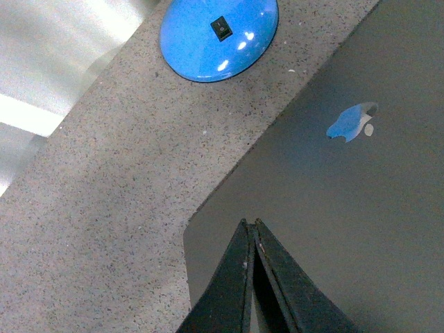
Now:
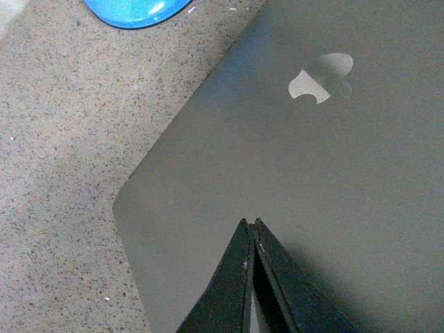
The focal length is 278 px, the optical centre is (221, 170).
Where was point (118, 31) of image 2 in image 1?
[191, 83]
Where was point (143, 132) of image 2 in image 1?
[210, 172]
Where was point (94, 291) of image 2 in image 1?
[163, 304]
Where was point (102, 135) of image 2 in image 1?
[174, 171]
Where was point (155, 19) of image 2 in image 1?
[223, 76]
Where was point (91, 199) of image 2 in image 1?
[163, 225]
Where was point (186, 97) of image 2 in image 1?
[249, 144]
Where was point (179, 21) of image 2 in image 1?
[244, 78]
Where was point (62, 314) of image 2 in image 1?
[135, 321]
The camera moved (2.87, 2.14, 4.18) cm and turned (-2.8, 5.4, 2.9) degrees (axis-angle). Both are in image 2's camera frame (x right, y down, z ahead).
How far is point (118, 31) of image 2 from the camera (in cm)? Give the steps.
In image 1: (191, 83)
Lens distortion: small
Without the rotation = (191, 83) rotated by (2.8, -5.4, -2.9) degrees = (159, 69)
Disparity in x = 159 − 118 = 41 px
Pixels from centre = 159 − 221 = -62 px
Depth = (focal length × move right − pixels from centre × move ahead) ÷ disparity = (278 × 2.87 − (-62) × 4.18) ÷ 41 = (797.86 − (-259.16)) ÷ 41 = 1057.02 ÷ 41 = 25.8 cm
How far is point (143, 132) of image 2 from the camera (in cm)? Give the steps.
In image 1: (210, 172)
Lens distortion: small
Without the rotation = (210, 172) rotated by (2.8, -5.4, -2.9) degrees = (183, 160)
Disparity in x = 183 − 143 = 40 px
Pixels from centre = 183 − 221 = -38 px
Depth = (focal length × move right − pixels from centre × move ahead) ÷ disparity = (278 × 2.87 − (-38) × 4.18) ÷ 40 = (797.86 − (-158.84)) ÷ 40 = 956.7 ÷ 40 = 23.9 cm
